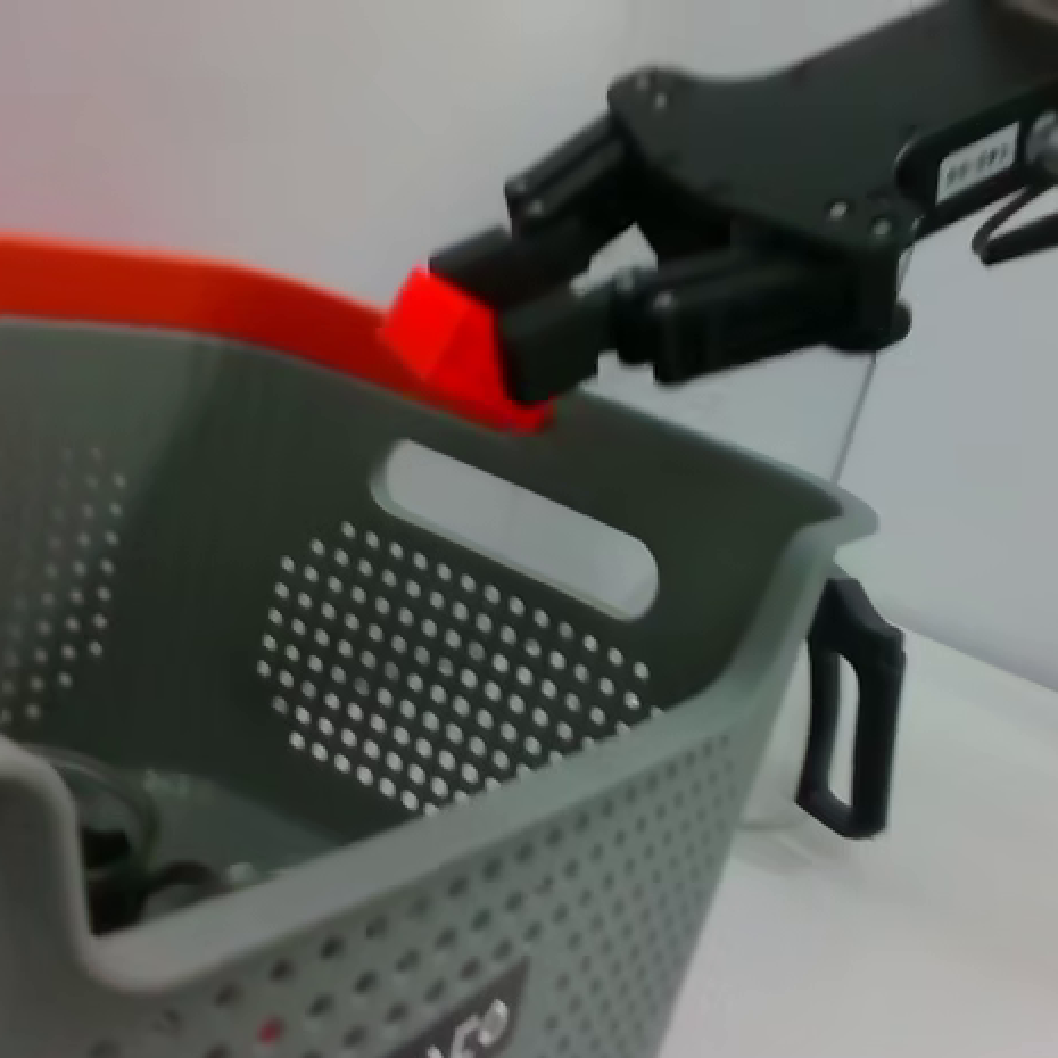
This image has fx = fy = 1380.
the black handle near (849, 631) distance from lens = 57.2 centimeters
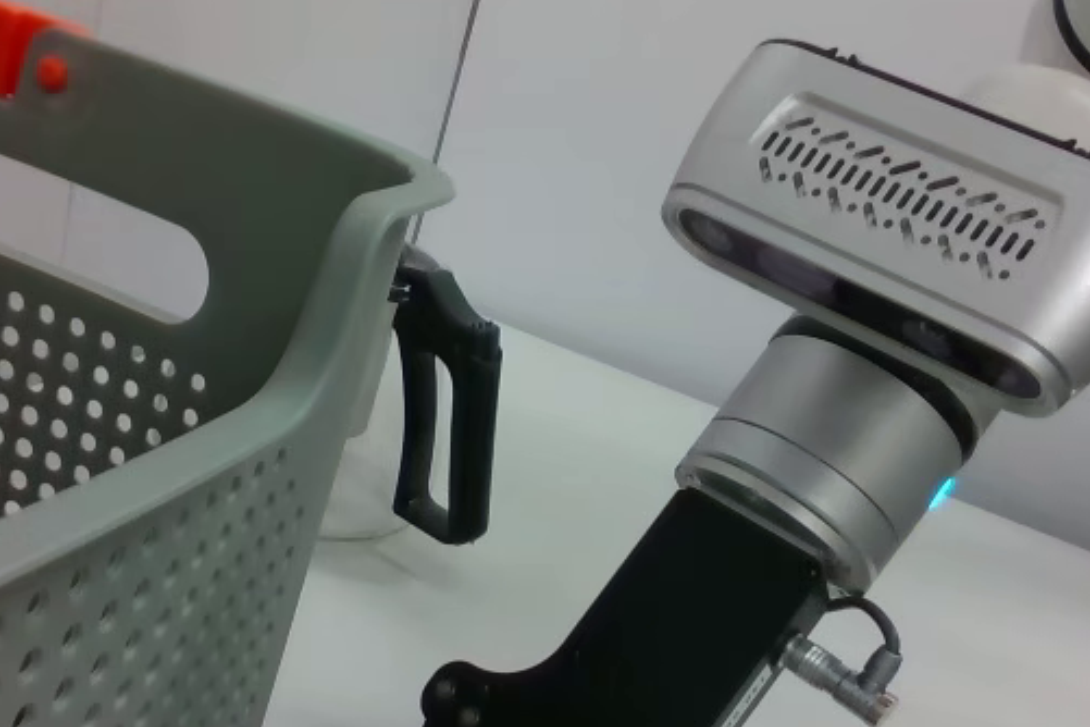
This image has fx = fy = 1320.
the black handle distance from lens = 51.1 centimeters
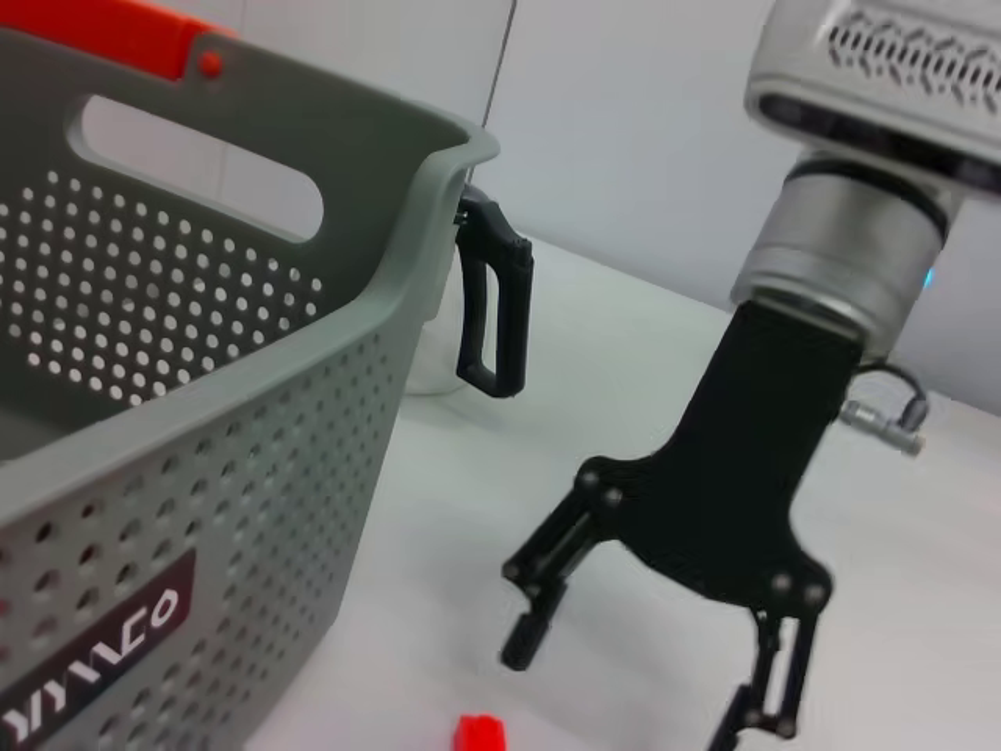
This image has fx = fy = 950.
the black handle distance from lens = 51.2 centimeters
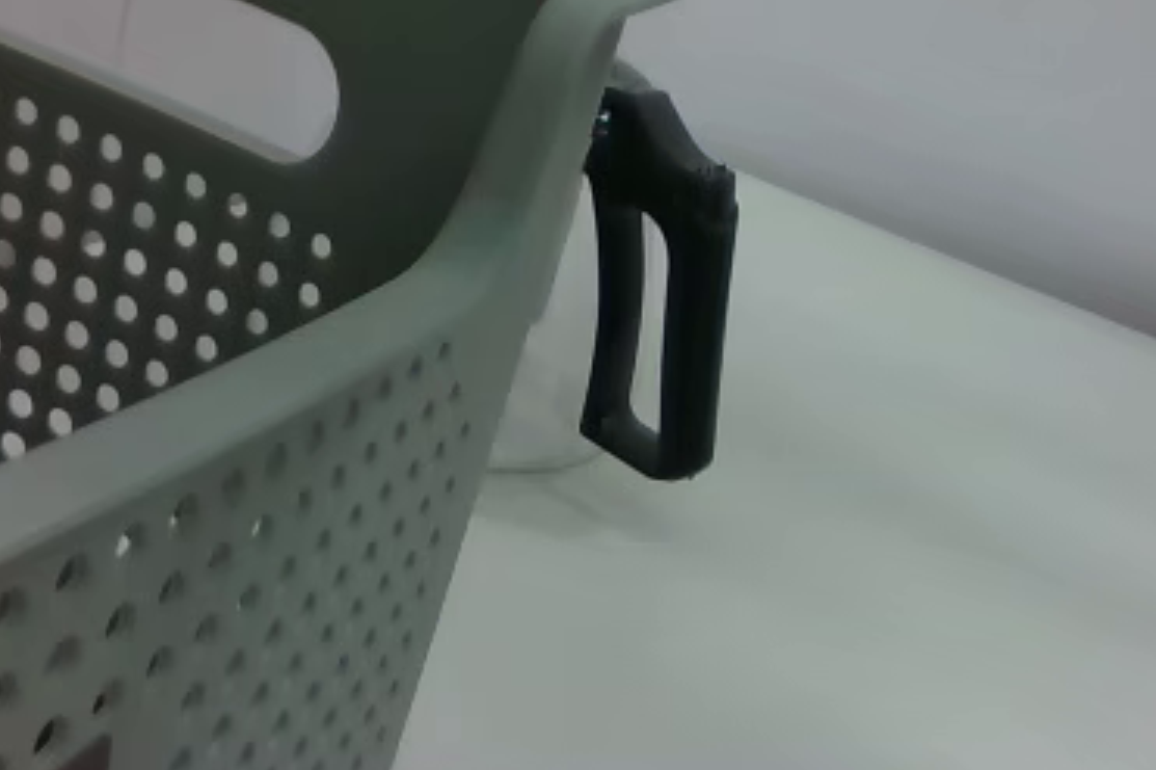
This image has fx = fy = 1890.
the black handle distance from lens = 51.7 centimeters
